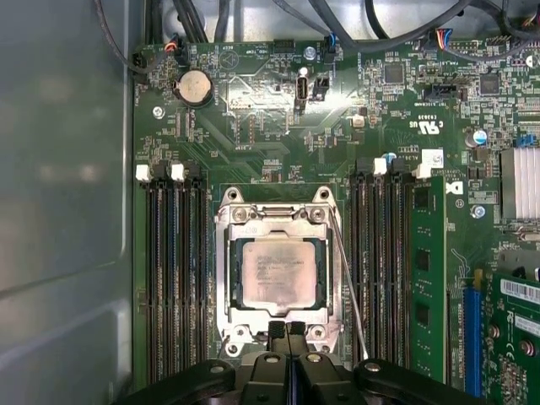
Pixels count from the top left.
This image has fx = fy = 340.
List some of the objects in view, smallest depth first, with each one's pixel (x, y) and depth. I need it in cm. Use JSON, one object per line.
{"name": "black cable", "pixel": [331, 22], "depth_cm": 17.3}
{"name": "black cable", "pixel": [514, 51], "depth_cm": 18.9}
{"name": "blue expansion slot", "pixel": [472, 297], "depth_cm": 19.2}
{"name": "black cable", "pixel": [160, 57], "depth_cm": 19.3}
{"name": "silver CPU processor", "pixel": [275, 261], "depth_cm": 19.5}
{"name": "black memory slot", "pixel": [396, 228], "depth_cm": 19.8}
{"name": "black memory slot", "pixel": [380, 202], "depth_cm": 19.9}
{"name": "black memory slot", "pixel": [151, 195], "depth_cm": 20.2}
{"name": "black memory slot", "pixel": [184, 270], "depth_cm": 20.3}
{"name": "green expansion card", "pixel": [252, 161], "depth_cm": 20.5}
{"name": "black cable", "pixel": [183, 17], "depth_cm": 21.8}
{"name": "black cable", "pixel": [198, 27], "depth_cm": 21.9}
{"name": "black cable", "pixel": [223, 19], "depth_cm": 22.2}
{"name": "black cable", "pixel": [158, 24], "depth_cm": 22.4}

